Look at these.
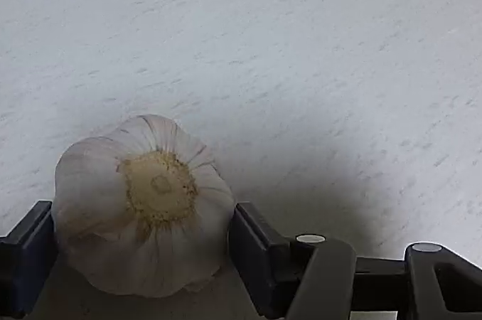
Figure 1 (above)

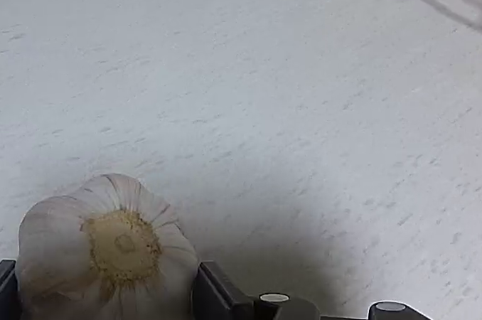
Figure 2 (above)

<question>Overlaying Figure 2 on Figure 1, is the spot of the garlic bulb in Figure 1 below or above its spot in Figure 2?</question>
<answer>above</answer>
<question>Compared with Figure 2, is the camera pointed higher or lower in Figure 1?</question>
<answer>lower</answer>
